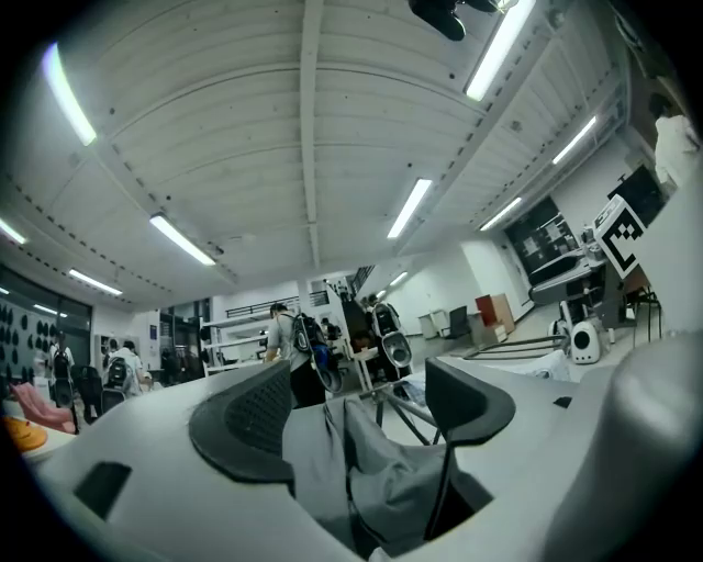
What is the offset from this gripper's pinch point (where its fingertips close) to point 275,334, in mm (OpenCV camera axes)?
(-858, 512, 1485)

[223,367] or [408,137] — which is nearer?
[408,137]

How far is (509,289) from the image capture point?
339.7 cm

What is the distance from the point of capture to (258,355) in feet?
8.762

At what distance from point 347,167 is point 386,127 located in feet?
2.005

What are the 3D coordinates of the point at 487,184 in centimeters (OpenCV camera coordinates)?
(247.9, -181.6, 240.4)

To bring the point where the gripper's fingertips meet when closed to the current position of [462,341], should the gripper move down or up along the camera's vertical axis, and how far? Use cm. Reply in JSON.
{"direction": "down", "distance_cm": 157.4}

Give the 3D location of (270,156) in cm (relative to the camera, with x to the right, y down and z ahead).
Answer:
(-85.3, -124.1, 132.0)

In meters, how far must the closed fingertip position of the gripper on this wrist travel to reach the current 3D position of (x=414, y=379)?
0.569

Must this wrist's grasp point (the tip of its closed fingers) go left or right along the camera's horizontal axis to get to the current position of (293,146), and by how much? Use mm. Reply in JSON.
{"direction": "left", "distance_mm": 618}

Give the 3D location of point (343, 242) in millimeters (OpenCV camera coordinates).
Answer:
(-259, -766, 3246)

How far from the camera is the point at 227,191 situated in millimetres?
1473

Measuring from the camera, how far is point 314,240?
2716 millimetres

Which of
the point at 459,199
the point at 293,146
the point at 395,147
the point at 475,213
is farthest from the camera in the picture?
the point at 475,213

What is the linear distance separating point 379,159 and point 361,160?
0.218 meters

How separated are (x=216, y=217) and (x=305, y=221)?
125.1cm

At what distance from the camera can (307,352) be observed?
156.1 cm

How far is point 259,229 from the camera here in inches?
88.27

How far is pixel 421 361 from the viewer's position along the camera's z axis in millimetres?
3657

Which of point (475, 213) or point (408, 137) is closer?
point (408, 137)

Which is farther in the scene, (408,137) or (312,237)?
(312,237)

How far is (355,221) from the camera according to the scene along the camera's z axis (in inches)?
107.54

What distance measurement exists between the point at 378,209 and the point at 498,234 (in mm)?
4160

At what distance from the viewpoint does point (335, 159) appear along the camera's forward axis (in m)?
1.579

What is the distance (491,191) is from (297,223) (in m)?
3.798

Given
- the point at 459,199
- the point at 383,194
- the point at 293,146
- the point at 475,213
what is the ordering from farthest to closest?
the point at 475,213
the point at 459,199
the point at 383,194
the point at 293,146

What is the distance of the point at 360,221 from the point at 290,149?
5.377 ft
